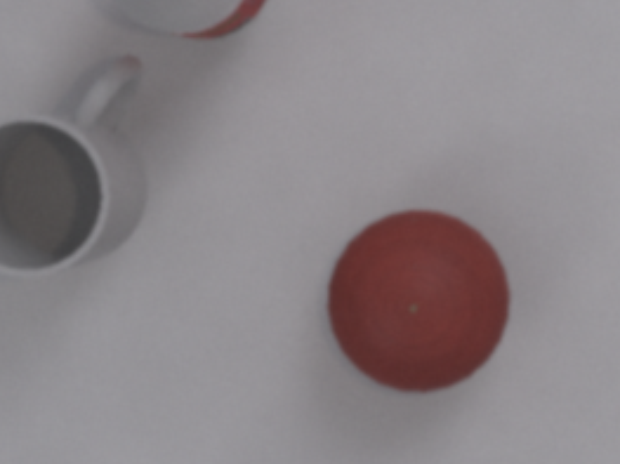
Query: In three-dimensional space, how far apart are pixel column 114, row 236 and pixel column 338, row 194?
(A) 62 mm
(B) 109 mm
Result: (B)
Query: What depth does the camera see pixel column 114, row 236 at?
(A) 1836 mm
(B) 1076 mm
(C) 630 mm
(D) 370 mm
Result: (B)
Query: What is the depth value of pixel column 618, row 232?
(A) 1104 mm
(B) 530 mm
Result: (A)
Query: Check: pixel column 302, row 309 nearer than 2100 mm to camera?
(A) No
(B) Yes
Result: (B)
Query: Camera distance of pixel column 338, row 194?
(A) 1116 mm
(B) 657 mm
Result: (A)
